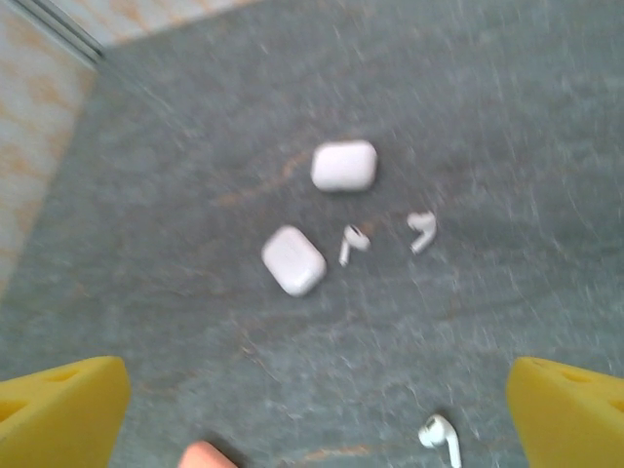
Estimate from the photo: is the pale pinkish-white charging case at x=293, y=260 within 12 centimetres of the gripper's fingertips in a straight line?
nope
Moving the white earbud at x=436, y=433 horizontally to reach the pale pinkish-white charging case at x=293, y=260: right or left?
left
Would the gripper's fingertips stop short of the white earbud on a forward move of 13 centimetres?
nope
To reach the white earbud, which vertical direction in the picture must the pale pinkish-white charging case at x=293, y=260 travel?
down
